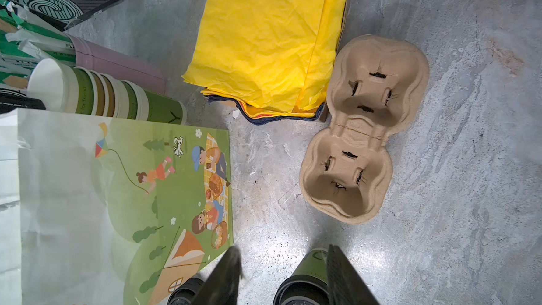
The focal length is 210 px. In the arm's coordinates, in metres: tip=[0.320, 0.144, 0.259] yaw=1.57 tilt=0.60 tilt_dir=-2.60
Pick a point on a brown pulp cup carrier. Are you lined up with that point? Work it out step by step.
Brown pulp cup carrier: at (378, 83)
Going straight down, the gripper lands at: (329, 185)
Offset right in the image ~ 0.066 m
Offset up in the image ~ 0.133 m
Image right, in the arm's axes = (cos(yaw), sin(yaw)) = (cos(1.57), sin(1.57)) = (0.001, 1.000)
Image up, in the arm's axes = (-sin(yaw), cos(yaw)) = (-1.000, 0.001)
Move = offset right * image right + offset up * image up = 0.066 * (0.001, 1.000) + 0.133 * (-1.000, 0.001) = (-0.133, 0.066) m
Goal = tip + move = (0.320, 0.144) + (-0.133, 0.066) = (0.187, 0.210) m
Distance to move = sqrt((-0.133)**2 + 0.066**2) = 0.148 m
Lined up (within 0.02 m)? 0.148 >= 0.02, so no
